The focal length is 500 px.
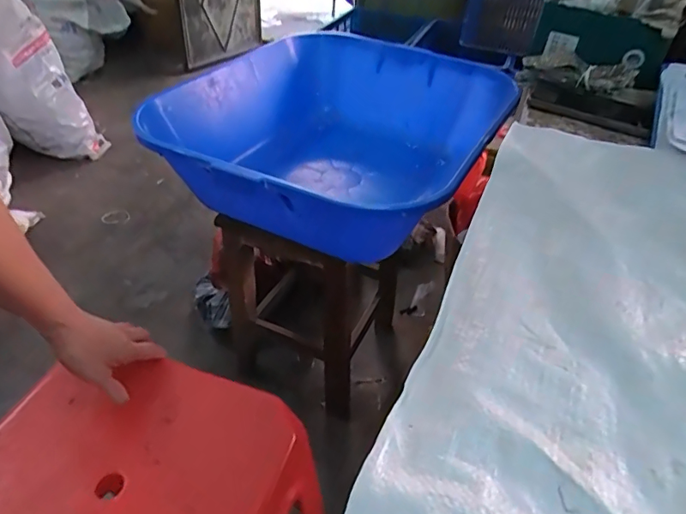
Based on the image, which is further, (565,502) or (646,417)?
(646,417)

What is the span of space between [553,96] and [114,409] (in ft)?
2.149

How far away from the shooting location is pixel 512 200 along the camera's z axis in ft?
1.450

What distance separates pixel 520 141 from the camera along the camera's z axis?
1.740 feet

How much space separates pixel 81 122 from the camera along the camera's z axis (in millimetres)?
1746

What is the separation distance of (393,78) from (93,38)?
188.3cm

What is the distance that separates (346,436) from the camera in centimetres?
106.1

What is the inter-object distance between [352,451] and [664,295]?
0.814 metres

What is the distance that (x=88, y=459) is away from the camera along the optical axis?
0.501m

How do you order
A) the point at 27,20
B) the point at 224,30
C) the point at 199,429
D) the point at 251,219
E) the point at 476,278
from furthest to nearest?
the point at 224,30, the point at 27,20, the point at 251,219, the point at 199,429, the point at 476,278

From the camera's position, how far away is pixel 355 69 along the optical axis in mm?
1068

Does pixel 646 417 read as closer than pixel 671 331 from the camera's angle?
Yes

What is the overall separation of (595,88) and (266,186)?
0.470m

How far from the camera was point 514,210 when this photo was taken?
432 millimetres

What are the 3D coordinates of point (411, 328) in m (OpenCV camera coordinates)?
(0.176, 0.185, 1.287)

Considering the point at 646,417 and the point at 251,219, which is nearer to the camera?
the point at 646,417

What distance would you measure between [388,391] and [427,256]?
459 millimetres

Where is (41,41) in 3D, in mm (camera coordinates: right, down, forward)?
(-977, -699, 1612)

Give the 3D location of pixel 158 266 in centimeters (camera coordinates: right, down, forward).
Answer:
(-53.8, 2.9, 145.0)

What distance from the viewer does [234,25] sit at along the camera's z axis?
2.515 meters

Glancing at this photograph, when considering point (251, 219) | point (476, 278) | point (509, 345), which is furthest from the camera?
point (251, 219)

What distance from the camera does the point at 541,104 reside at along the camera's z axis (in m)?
0.633
